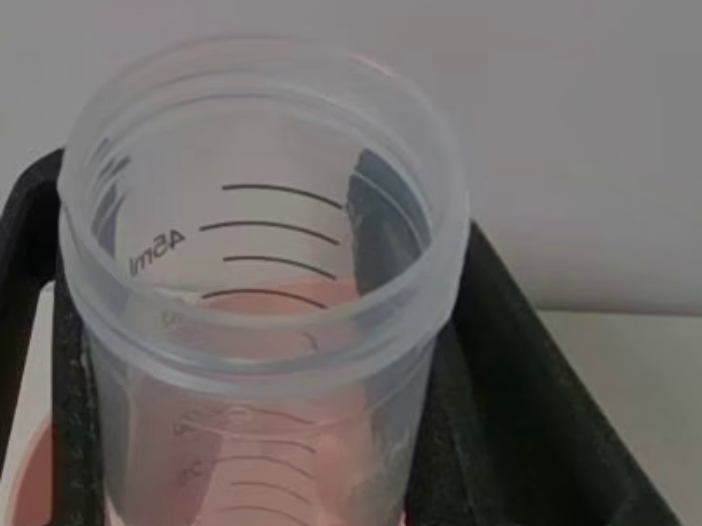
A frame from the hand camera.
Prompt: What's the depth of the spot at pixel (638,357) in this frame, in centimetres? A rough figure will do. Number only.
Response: 40

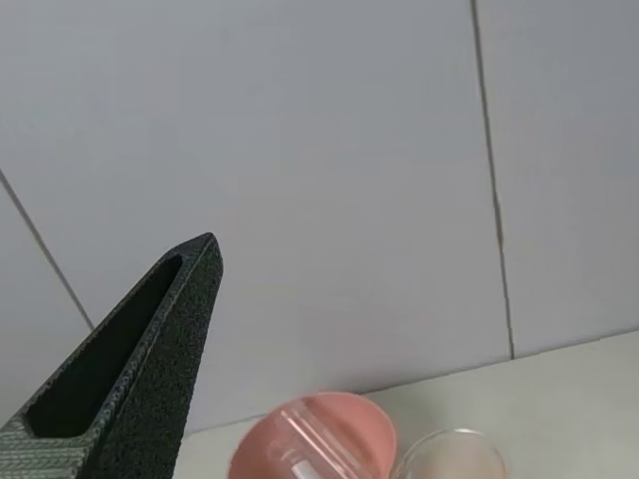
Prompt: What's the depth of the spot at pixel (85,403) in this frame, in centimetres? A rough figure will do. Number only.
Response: 8

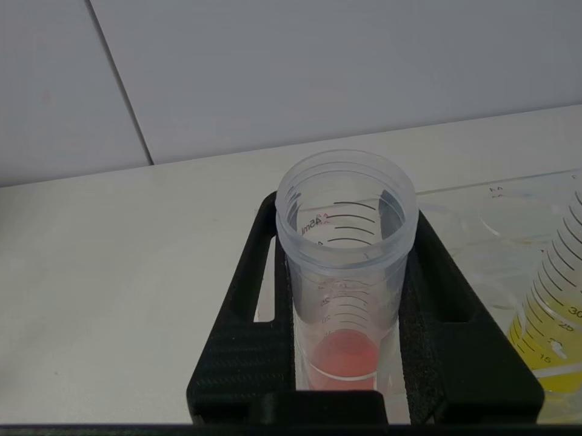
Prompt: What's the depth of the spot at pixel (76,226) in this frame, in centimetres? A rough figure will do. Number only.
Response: 29

